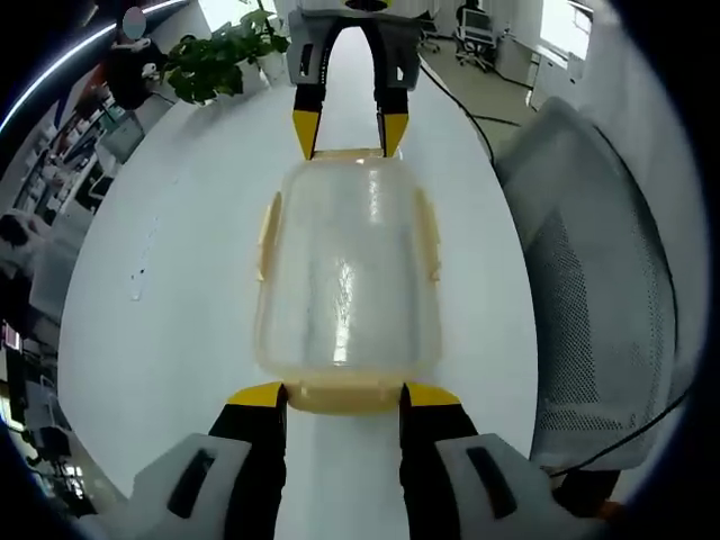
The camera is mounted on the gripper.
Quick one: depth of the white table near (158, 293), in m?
About 0.289 metres.
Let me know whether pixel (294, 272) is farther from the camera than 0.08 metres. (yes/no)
yes
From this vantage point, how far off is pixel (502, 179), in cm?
Approximately 30.2 centimetres.
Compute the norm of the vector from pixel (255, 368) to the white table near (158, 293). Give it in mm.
Looks like 231 millimetres.
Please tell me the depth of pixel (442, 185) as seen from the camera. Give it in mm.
Close to 292 millimetres.
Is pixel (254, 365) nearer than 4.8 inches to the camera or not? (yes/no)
no
